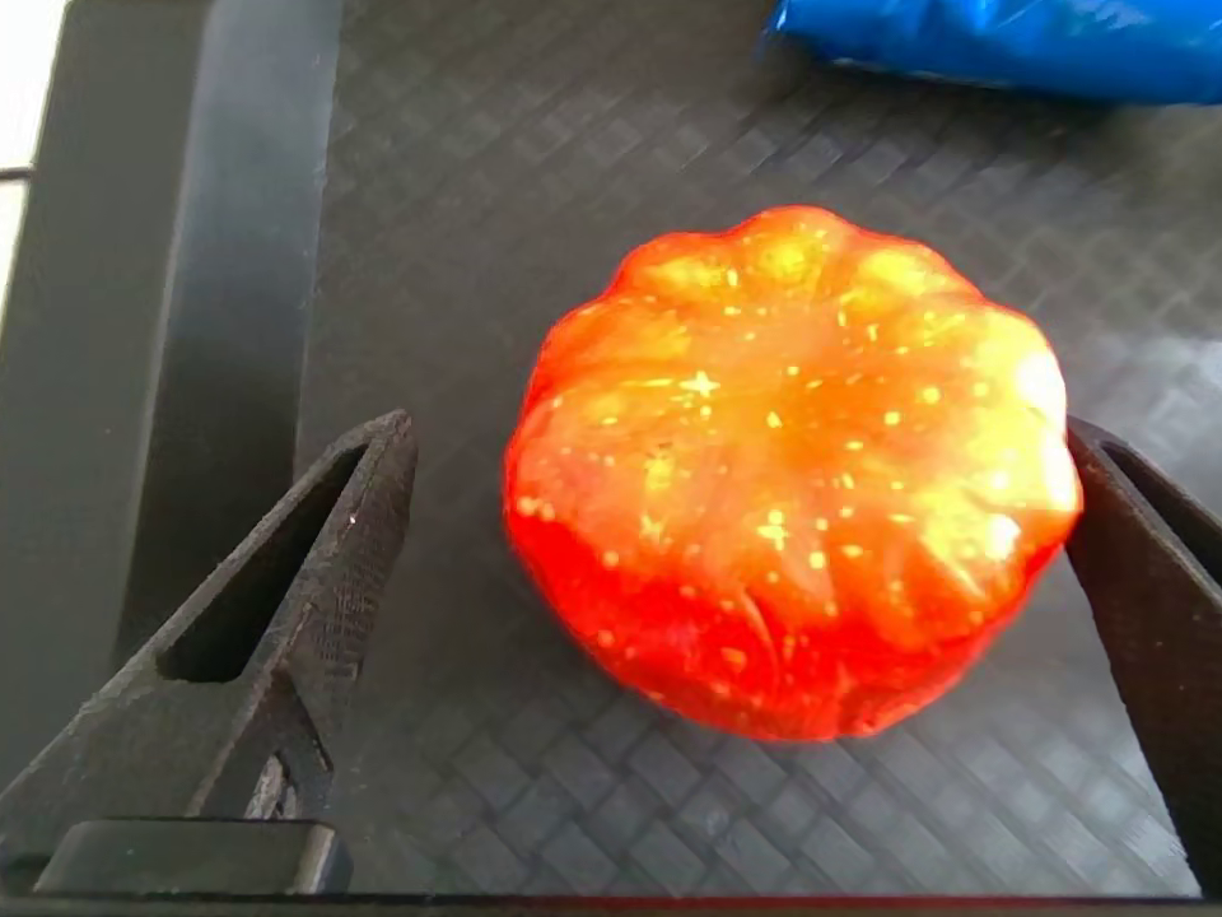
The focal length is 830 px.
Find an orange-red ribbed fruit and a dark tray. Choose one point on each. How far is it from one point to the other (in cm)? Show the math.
Orange-red ribbed fruit: at (794, 473), depth ~ 10.0 cm
Dark tray: at (559, 167), depth ~ 17.5 cm
Difference in the image plane ~ 7.2 cm
Depth difference = 17.5 - 10.0 = 7.5 cm
Distance = sqrt(difference in the image plane**2 + depth difference**2) = sqrt(7.2**2 + 7.5**2) = 10.4 cm
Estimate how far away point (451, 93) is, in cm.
17.7
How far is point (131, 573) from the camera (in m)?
0.122
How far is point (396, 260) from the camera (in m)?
0.166
